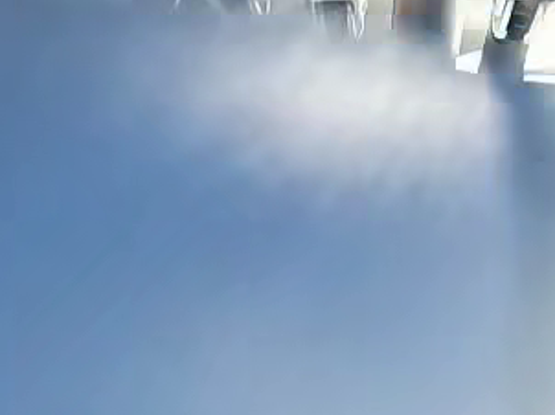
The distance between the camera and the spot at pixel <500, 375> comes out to 11.8 cm.
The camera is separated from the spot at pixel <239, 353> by 9.9 cm.
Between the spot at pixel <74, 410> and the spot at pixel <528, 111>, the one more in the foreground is the spot at pixel <74, 410>.
